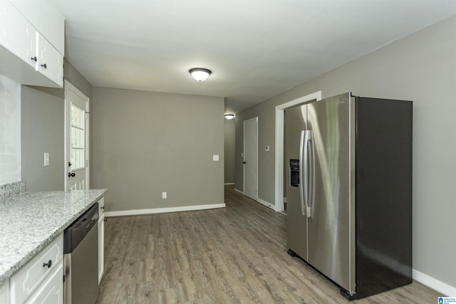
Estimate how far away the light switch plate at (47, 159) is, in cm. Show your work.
Opposite edges: (46, 152), (46, 166)
Physical size: about 13.9 cm
Size in the image = 166 - 152 = 14 px
Focal length: about 240 px
Distance from the camera = focal length * physical size / size in the image = 240 * 13.9 / 14 = 238.3 cm
